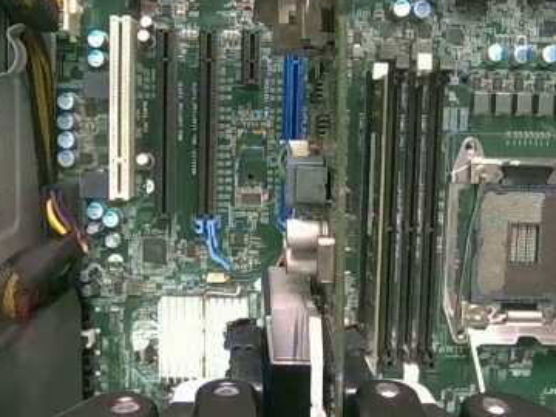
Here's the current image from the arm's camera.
Measured from the camera, point (101, 362) sits behind point (525, 416) by 20.3 centimeters.
From the lens, point (30, 278) is about 23.1 centimeters away.
From the lens, point (490, 27) is about 28.9 centimeters away.
The distance from the camera to point (250, 286) comes out to 30.2 centimeters.
Point (30, 278) and point (490, 27) sit about 23.4 centimeters from each other.
In camera coordinates, point (405, 34) has a depth of 28.8 centimeters.
Judging by eye, point (74, 389) is 28.0 centimeters from the camera.
